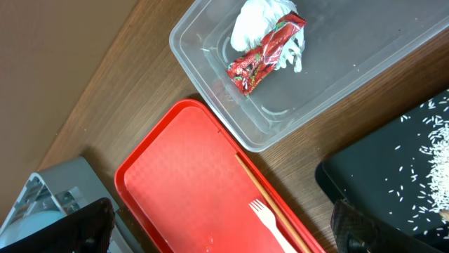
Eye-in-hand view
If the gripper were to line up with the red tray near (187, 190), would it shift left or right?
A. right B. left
B
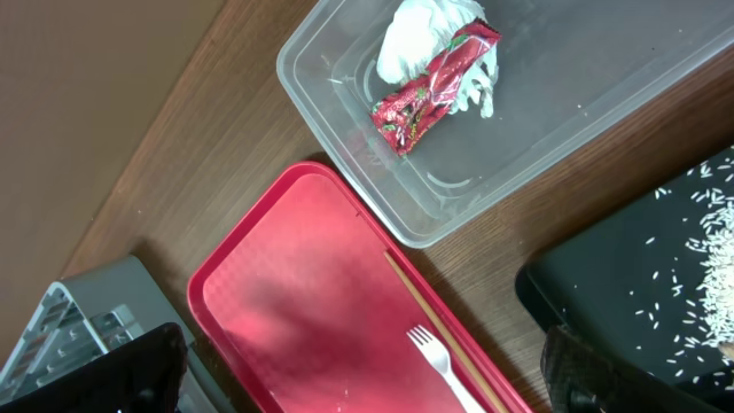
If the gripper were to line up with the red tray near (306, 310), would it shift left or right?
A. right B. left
B
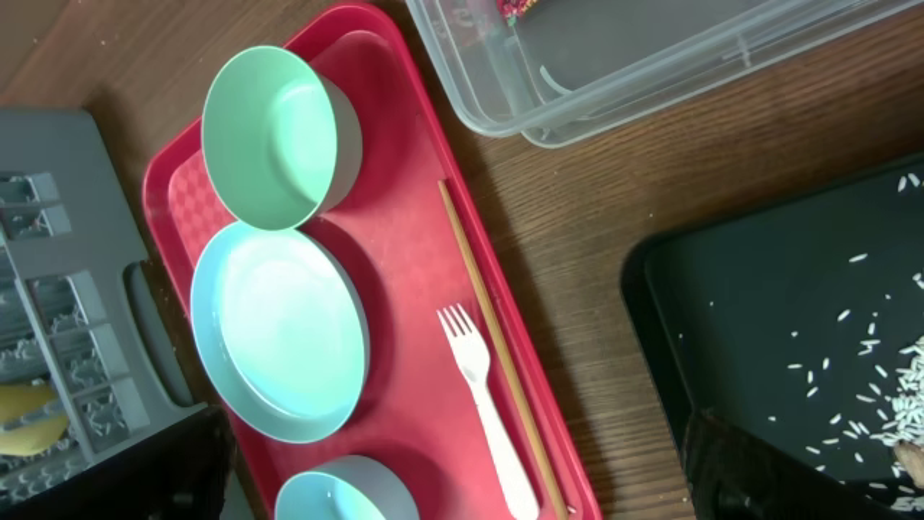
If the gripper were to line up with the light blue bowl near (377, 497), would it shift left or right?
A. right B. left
B
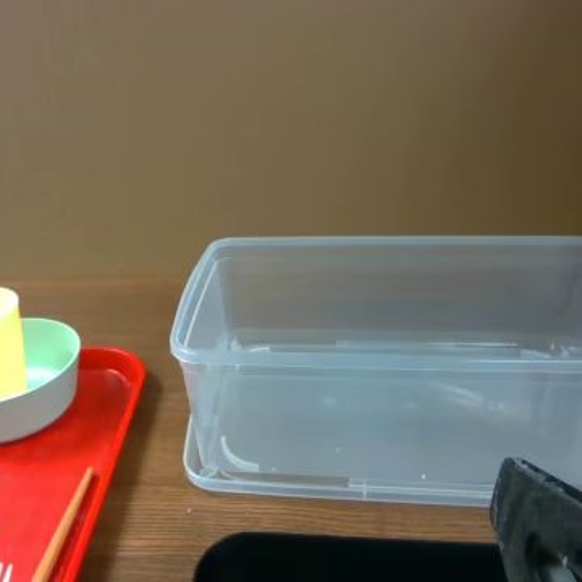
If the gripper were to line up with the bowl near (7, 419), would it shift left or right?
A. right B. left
B
